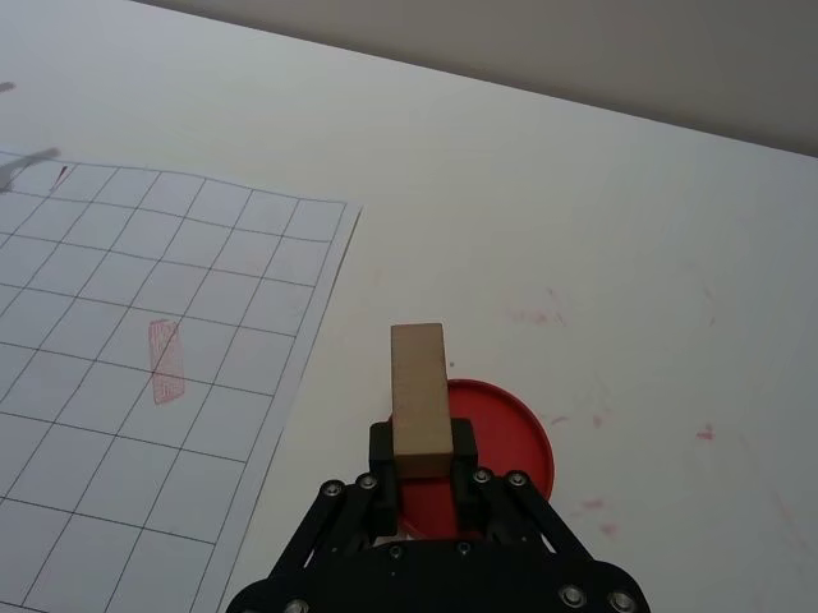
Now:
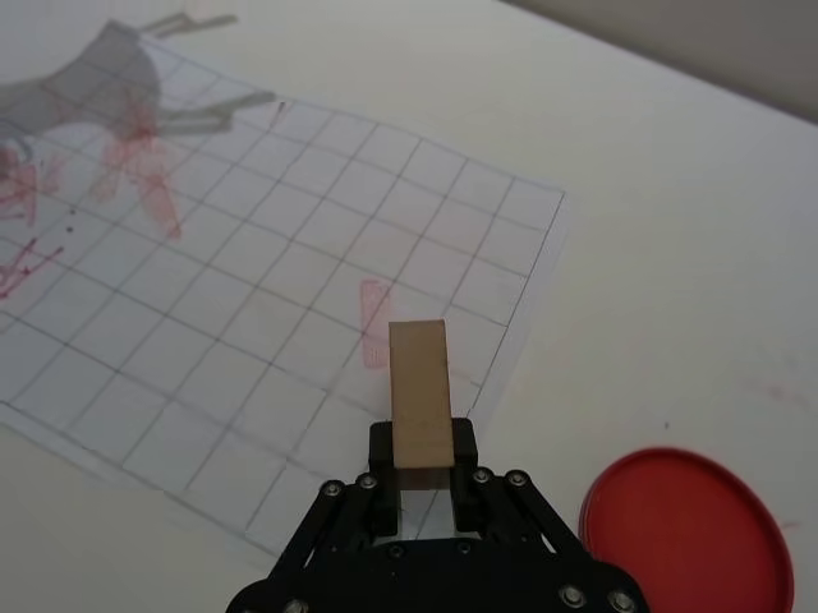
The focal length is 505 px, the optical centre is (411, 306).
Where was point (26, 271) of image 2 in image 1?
out of view
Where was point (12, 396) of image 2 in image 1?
out of view
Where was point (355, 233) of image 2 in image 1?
[142, 277]
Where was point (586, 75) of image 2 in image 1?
[361, 98]
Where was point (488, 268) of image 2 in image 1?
[276, 286]
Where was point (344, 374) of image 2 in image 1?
[133, 415]
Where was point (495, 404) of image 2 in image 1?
[288, 411]
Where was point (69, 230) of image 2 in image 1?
out of view
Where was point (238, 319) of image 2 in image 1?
[18, 385]
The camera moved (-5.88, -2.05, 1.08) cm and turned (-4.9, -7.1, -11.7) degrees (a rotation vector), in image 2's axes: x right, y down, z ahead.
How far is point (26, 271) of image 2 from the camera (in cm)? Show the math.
Same point in image 1: out of view, so can't triangulate
Depth by eye: about 20.3 cm
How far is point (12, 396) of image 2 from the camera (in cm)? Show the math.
Same point in image 1: out of view, so can't triangulate
Depth by eye: about 18.1 cm
